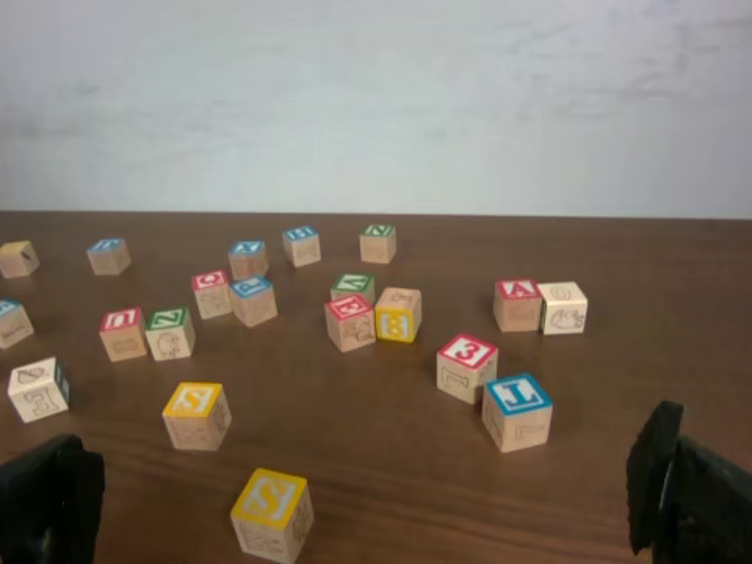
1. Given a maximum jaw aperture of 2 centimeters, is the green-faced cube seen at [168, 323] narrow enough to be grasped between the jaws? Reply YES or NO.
NO
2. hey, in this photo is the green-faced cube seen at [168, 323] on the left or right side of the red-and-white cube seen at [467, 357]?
left
